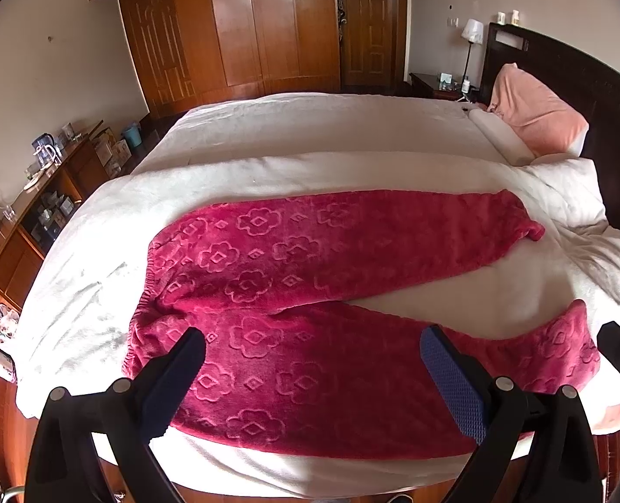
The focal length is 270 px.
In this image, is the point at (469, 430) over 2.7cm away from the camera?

Yes

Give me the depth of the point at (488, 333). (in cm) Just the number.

39.3

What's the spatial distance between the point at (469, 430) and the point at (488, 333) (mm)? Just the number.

442

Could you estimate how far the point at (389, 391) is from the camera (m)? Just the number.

0.356

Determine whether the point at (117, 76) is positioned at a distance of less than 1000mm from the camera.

No

